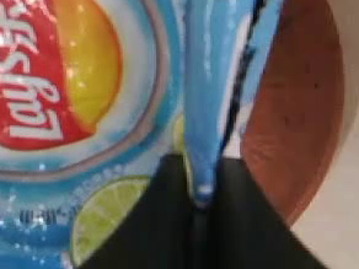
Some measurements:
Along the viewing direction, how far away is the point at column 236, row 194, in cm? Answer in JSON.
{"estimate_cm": 10.1}
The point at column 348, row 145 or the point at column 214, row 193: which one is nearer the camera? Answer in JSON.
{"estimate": "point at column 214, row 193"}
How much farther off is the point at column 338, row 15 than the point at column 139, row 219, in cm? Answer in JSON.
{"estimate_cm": 9.9}
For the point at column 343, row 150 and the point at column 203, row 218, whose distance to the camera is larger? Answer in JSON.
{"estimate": "point at column 343, row 150"}
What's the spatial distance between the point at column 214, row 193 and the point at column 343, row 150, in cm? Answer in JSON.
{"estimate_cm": 11.1}
